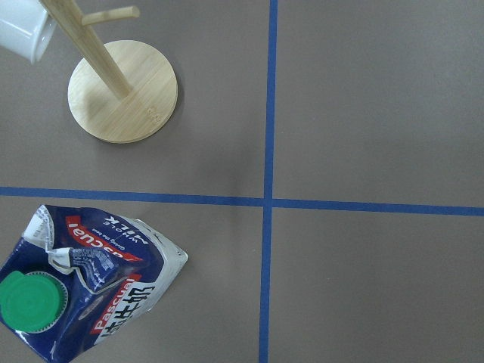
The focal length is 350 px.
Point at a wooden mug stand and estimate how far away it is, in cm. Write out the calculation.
Location: (123, 87)
Endpoints: (71, 75), (158, 51)
Apparent size = sqrt((158 - 71)**2 + (75 - 51)**2) = 90 px
True size ~ 10.6 cm
Distance = focal length * true size / apparent size = 350 * 10.6 / 90 = 41.2 cm
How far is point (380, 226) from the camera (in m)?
0.398
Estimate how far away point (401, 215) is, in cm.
40.1
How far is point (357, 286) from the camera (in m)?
0.387
